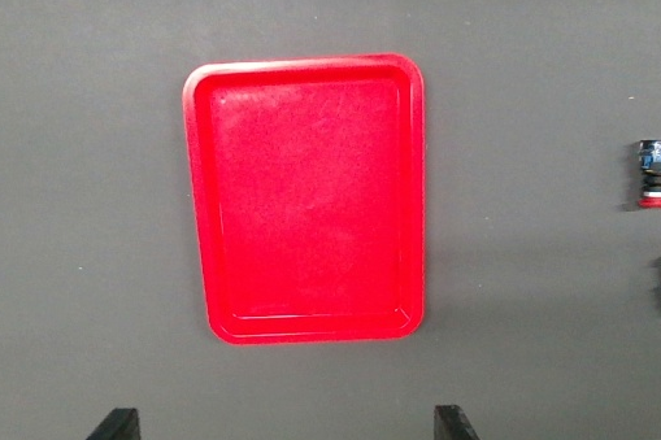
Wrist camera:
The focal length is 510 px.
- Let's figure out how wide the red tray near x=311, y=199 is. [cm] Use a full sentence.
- To fit around the red tray near x=311, y=199, the fingers should spread 27.0 centimetres.
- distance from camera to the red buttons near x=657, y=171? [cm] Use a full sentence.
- Along the camera's viewing axis, the red buttons near x=657, y=171 is 57.0 centimetres out.
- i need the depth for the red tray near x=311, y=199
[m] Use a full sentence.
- The camera sees the red tray near x=311, y=199 at a depth of 0.606 metres.
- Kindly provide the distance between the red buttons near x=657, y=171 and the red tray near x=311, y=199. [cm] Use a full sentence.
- A string stretched from the red buttons near x=657, y=171 to the red tray near x=311, y=199 would measure 39.9 centimetres.
